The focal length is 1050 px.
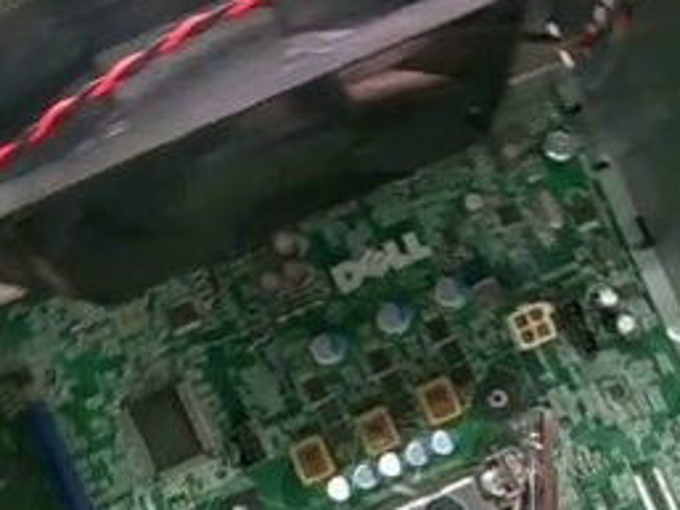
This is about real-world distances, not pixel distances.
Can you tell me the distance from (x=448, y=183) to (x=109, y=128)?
6.04 inches

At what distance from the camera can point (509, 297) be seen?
0.280 meters

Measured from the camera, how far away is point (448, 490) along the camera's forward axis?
27.1 cm

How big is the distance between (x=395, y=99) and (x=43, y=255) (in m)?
0.068

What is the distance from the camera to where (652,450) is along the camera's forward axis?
27.3 cm

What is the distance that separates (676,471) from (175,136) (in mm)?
185

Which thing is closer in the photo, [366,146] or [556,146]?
[366,146]

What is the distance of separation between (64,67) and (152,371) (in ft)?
0.489

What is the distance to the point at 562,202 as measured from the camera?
28.3cm

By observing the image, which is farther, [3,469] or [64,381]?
[64,381]

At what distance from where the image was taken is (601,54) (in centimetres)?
25.9

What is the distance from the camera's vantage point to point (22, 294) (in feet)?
0.942

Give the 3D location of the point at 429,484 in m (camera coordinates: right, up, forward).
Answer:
(0.024, -0.061, 0.272)

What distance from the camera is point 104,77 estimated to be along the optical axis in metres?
0.139

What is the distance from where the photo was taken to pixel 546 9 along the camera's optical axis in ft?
0.805

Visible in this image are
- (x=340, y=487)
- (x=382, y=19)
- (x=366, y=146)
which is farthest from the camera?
(x=340, y=487)

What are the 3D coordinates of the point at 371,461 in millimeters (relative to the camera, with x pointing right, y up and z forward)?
(9, -55, 276)

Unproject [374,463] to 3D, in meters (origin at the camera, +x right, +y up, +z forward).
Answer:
(0.009, -0.056, 0.276)

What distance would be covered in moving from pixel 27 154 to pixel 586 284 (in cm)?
17.5

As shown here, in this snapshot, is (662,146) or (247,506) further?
(247,506)

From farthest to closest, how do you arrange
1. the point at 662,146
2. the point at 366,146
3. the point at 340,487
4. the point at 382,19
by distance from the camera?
the point at 340,487 > the point at 662,146 > the point at 366,146 > the point at 382,19

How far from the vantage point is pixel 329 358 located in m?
0.276

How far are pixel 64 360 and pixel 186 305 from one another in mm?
35
